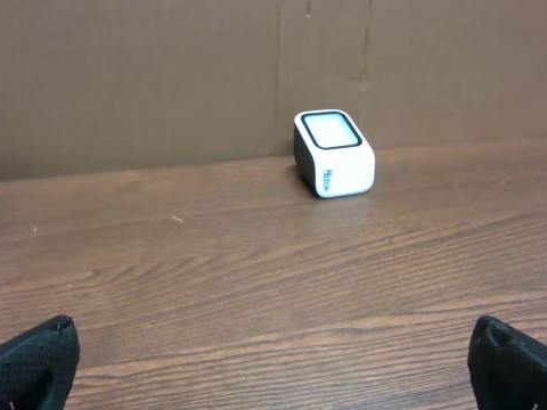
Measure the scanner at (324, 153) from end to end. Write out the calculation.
Actual span ≈ 11.1 cm
Endpoints: (295, 158), (371, 147)
Span in pixels = √((371 - 295)² + (158 - 147)²) = 77 px
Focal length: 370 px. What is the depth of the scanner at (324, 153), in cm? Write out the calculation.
Distance from the camera = focal length · actual span / span in pixels = 370 · 11.1 / 77 = 53.3 cm
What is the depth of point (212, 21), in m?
0.53
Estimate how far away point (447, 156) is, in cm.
65.4
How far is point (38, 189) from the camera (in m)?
0.55
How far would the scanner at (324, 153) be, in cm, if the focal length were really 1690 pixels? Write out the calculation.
Distance from the camera = focal length · actual span / span in pixels = 1690 · 11.1 / 77 = 243.6 cm
